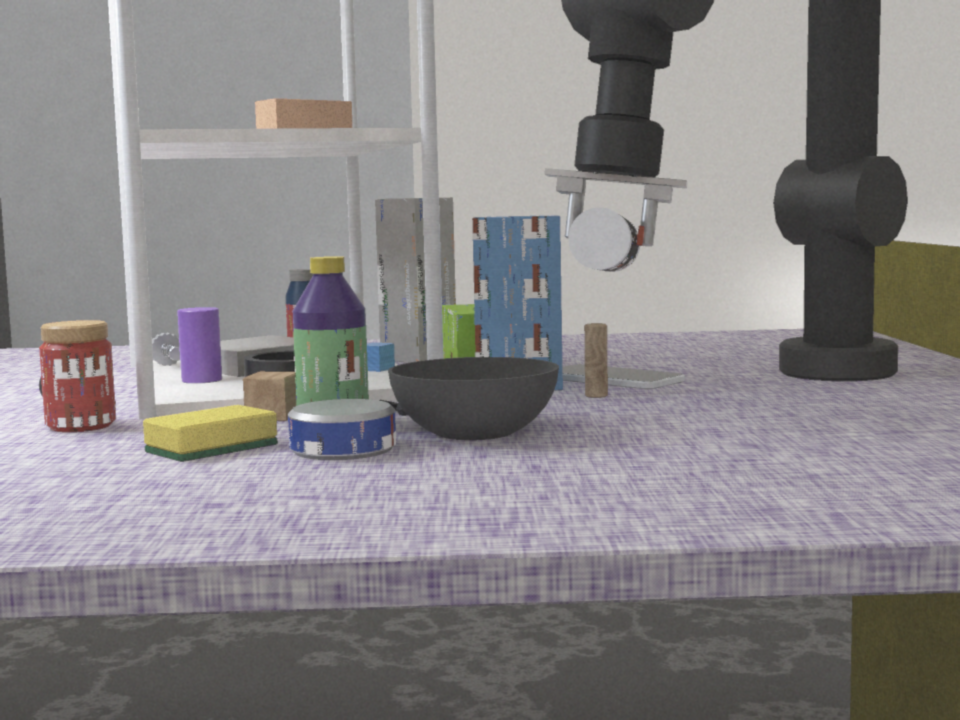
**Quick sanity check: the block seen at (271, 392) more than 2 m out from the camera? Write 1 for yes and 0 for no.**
0

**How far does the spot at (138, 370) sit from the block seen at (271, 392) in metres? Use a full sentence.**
In the real scene, the block seen at (271, 392) and the spot at (138, 370) are separated by 0.13 m, point to point.

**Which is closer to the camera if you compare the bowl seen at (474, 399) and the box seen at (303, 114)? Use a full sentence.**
Of the bowl seen at (474, 399) and the box seen at (303, 114), the shallower in depth is the bowl.

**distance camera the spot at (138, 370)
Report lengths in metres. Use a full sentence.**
In this image, the depth of the spot at (138, 370) is roughly 1.13 m.

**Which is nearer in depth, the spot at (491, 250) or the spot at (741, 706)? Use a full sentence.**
Of the spot at (491, 250) and the spot at (741, 706), the lower depth value goes to the spot at (491, 250).

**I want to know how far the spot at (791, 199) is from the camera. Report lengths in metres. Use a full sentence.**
The camera sees the spot at (791, 199) at a depth of 1.29 m.

